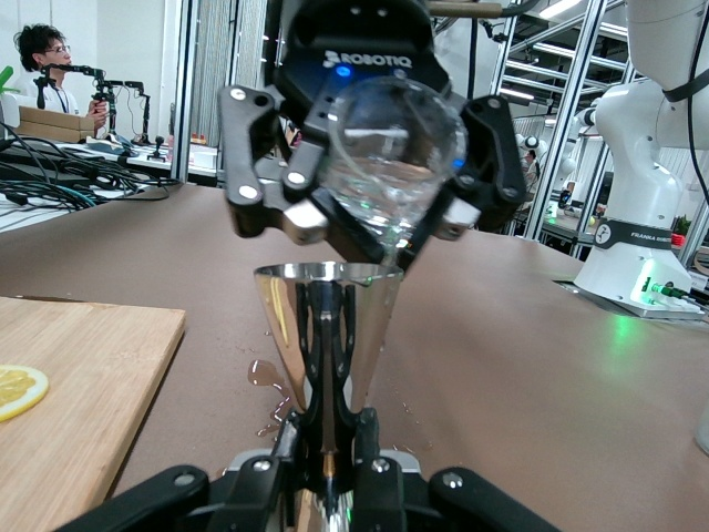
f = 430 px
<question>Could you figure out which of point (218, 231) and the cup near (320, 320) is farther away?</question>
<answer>point (218, 231)</answer>
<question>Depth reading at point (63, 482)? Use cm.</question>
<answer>19.5 cm</answer>
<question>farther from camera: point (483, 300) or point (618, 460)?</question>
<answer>point (483, 300)</answer>
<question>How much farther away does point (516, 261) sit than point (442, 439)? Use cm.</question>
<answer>74.2 cm</answer>
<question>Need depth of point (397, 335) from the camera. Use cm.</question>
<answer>47.7 cm</answer>
